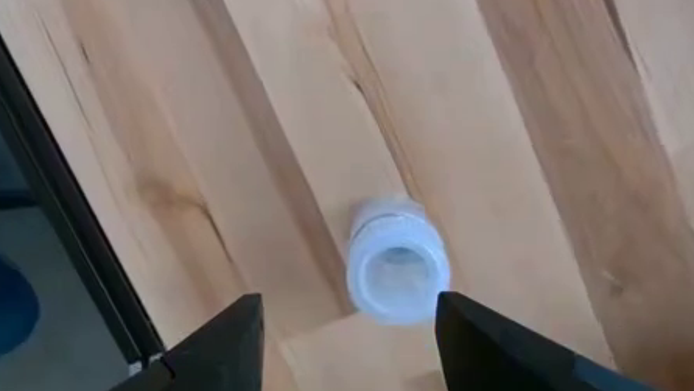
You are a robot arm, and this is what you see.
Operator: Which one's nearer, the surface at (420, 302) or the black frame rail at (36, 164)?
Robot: surface at (420, 302)
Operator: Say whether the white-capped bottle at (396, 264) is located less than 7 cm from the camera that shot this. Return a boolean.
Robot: false
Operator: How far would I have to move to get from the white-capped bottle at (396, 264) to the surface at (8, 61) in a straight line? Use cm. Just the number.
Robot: 18.7
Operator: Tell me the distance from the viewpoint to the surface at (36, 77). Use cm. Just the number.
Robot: 21.0
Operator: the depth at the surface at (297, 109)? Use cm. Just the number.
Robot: 20.8
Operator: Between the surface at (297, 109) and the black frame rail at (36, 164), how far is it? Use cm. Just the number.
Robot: 12.0
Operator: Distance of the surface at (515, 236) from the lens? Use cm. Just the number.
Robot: 21.2
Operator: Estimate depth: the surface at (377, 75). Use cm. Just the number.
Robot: 20.5
